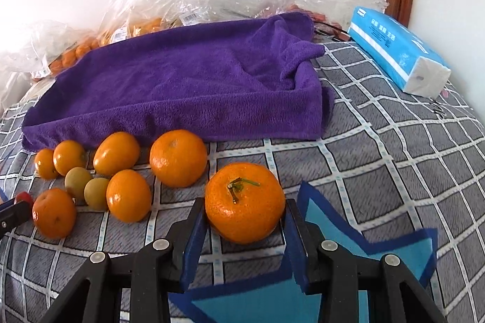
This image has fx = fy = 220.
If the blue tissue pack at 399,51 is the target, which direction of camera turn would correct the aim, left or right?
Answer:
right
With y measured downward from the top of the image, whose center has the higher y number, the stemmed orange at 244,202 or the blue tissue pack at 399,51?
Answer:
the stemmed orange
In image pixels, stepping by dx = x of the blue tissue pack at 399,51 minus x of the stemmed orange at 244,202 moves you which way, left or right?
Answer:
right
